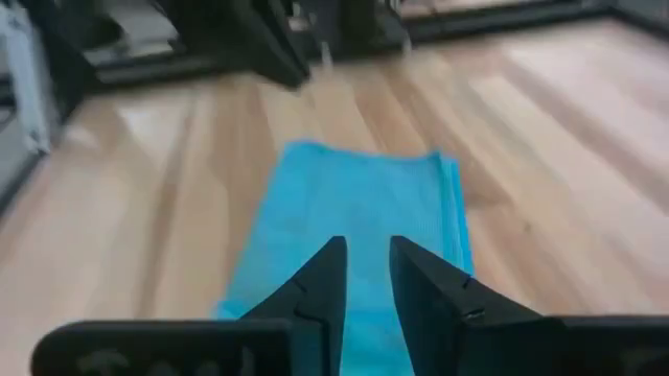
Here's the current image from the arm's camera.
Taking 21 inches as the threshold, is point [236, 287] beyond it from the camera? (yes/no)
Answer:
no
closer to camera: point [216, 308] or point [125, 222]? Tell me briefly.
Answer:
Point [216, 308], by the look of it.
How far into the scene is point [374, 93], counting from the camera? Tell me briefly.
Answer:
Roughly 14.9 inches from the viewpoint.
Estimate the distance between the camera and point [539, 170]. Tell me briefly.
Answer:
10.8 inches from the camera.
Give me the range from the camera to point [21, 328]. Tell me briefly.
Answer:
8.1 inches or so.
